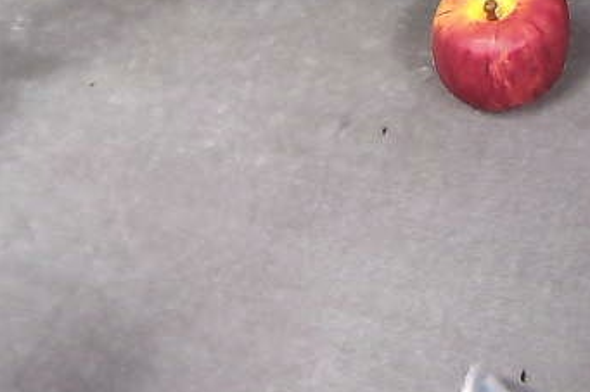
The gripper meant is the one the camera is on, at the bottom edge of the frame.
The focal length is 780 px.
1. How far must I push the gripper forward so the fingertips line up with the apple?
292 mm
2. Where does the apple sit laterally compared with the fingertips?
right by 152 mm
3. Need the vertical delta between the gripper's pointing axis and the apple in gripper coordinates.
up by 32 mm
